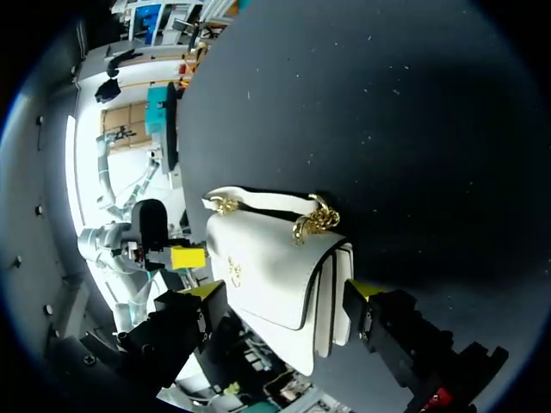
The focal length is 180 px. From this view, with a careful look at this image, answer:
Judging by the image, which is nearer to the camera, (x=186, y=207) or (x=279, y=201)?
(x=279, y=201)

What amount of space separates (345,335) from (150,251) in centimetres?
25.7

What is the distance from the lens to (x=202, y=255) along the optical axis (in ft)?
0.630

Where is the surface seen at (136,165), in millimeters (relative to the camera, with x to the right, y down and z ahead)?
(-2311, -754, 2060)

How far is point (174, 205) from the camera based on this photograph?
2.711 m

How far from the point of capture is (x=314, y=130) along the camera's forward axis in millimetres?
128

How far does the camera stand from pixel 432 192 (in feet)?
0.247

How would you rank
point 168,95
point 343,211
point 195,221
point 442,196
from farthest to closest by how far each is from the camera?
point 168,95 > point 195,221 > point 343,211 > point 442,196

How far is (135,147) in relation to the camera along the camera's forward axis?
1.991 m

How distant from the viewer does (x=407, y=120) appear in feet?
0.247

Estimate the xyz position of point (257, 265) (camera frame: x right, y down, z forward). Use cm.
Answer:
(-2.0, 3.8, 13.1)

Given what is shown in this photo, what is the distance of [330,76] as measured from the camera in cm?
10.2

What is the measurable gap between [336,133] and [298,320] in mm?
130

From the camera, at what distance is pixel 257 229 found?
5.85 inches

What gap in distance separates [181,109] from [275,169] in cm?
62.1

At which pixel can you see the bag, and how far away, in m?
(275, 275), 0.113 m

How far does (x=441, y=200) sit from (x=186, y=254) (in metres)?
0.233

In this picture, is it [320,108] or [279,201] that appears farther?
[279,201]
